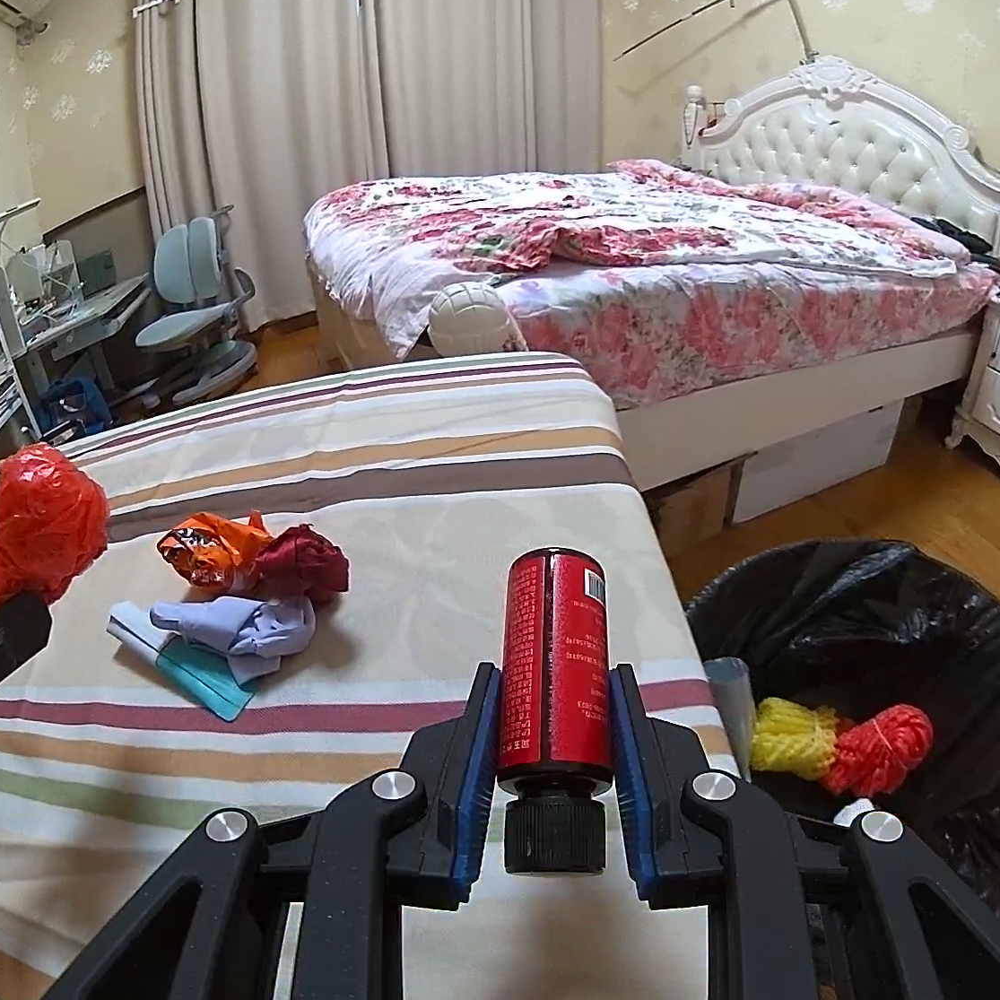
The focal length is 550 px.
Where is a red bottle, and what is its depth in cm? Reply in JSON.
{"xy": [552, 761], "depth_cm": 9.6}
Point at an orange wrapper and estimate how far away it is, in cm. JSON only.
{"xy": [213, 552], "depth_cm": 19.9}
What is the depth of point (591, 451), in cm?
30.9
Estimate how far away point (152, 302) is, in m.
1.94
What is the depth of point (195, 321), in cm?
176.9
